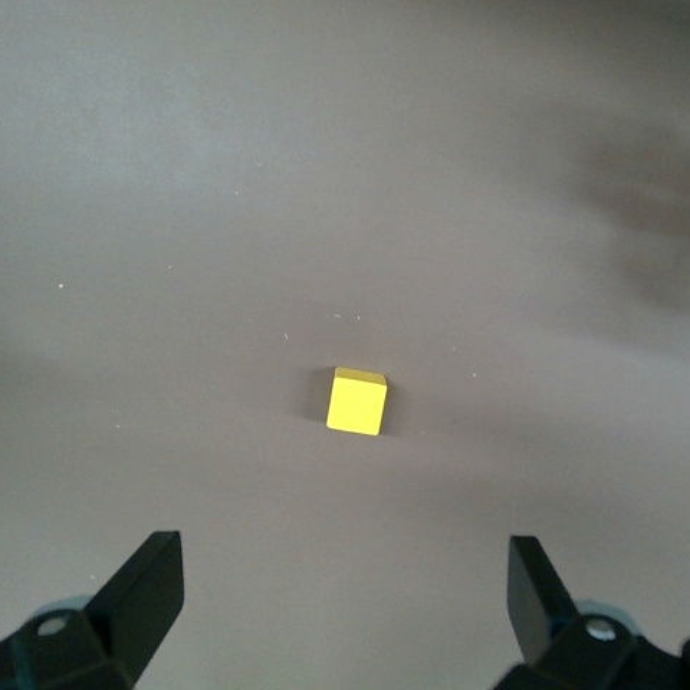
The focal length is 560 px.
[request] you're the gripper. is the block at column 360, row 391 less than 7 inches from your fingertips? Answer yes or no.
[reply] no
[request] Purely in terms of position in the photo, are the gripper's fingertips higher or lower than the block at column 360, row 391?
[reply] lower
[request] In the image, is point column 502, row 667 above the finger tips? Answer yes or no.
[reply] no
